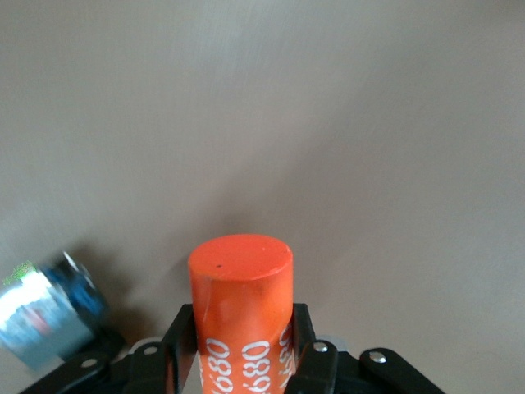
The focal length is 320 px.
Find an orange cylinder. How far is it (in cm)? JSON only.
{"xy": [241, 274], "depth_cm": 12.1}
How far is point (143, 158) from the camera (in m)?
0.169
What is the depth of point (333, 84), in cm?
18.4
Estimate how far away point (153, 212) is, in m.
0.175
